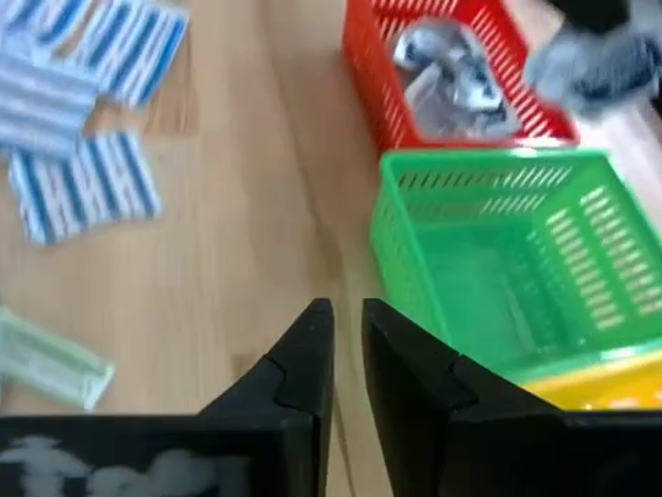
[request] How much greater is the camera distance to the spot at x=350, y=221 than to the spot at x=17, y=363? Measure in centimeters. A rough figure will do. Leave out the unit.
[reply] 9
[request] I want to know how far the spot at x=350, y=221 is from the red bin at x=461, y=76. Measure in centimeters. A rough figure will do. Leave out the unit.
[reply] 11
[request] How far away from the viewer does the spot at x=443, y=276 sit? Measure in centimeters. A rough figure will do. Leave out the unit.
[reply] 26
[request] What depth would a depth sensor at the camera report for the red bin at x=461, y=76? Measure in centimeters. A rough figure will do. Leave out the unit.
[reply] 27
[request] Tell me the distance from the viewpoint to the spot at x=211, y=166. Measure in centimeters. A rough figure will do. Leave out the unit.
[reply] 25
